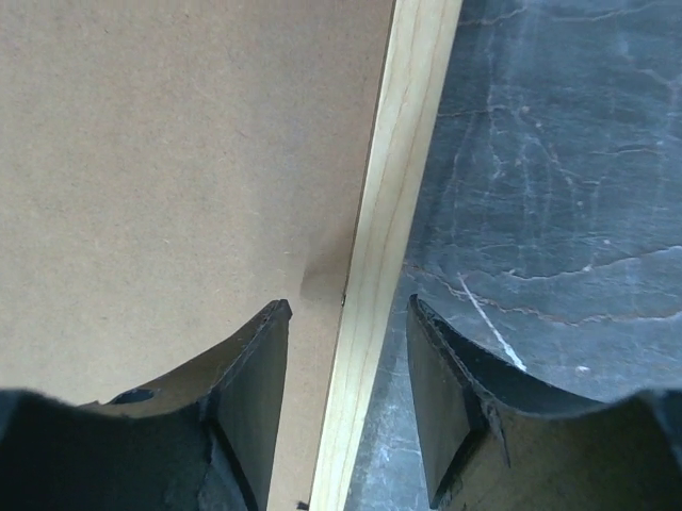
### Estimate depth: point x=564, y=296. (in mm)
Maybe 147 mm.

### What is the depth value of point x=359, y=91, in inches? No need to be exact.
Around 5 in.

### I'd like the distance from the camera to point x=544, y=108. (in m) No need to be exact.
0.12 m from the camera.

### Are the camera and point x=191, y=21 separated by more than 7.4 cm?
Yes

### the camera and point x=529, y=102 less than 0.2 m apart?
Yes

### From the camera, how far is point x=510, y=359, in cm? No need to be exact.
Depth: 16 cm.

